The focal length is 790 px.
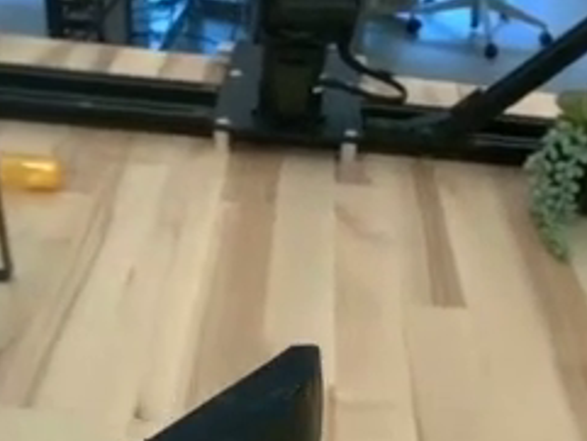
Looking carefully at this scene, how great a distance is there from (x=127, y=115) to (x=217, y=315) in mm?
270

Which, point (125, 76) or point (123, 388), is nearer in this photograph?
point (123, 388)

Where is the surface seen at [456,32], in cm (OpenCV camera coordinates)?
(70.9, -80.9, 336.0)

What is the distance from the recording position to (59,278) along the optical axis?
0.523m

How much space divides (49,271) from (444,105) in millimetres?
418

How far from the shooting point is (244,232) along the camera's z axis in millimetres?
585

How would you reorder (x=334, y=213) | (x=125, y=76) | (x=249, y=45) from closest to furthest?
(x=334, y=213) → (x=125, y=76) → (x=249, y=45)

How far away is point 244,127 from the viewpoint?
68.5 centimetres

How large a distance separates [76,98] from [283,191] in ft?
0.693

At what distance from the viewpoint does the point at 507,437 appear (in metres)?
0.423

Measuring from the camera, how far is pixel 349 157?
2.257ft

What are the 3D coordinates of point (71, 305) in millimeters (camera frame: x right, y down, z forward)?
(-132, 52, 502)

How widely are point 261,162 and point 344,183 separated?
74mm

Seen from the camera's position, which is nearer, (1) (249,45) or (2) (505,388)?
(2) (505,388)

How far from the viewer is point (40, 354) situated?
0.463 metres

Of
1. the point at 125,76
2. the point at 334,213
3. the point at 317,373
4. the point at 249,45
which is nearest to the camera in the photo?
the point at 317,373

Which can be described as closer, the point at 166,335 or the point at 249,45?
the point at 166,335

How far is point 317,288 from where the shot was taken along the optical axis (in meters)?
0.531

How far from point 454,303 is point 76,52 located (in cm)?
50.6

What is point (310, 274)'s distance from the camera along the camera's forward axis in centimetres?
54.5

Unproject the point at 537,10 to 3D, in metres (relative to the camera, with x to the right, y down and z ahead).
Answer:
(1.093, -0.940, 3.436)

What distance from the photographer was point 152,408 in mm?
433

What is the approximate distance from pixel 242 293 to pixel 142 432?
12.9 centimetres
